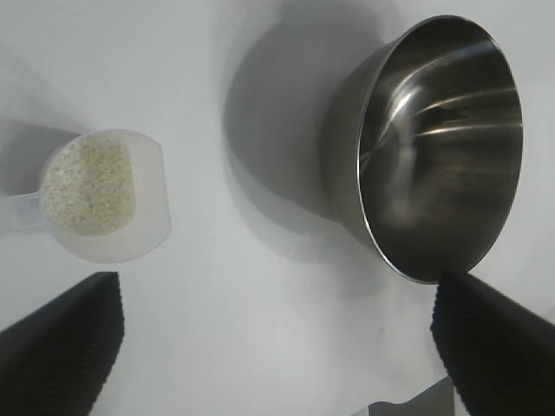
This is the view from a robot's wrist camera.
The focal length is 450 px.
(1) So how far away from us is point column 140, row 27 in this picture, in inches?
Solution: The depth is 12.6 inches.
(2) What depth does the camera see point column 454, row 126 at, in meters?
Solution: Approximately 0.417 meters.
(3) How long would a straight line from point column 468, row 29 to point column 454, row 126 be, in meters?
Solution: ~0.097 meters
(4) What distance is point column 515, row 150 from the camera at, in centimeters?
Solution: 39.2 centimeters or so.
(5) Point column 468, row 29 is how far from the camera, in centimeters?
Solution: Somewhere near 34.4 centimeters.
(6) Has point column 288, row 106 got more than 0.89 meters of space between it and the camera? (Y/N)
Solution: N
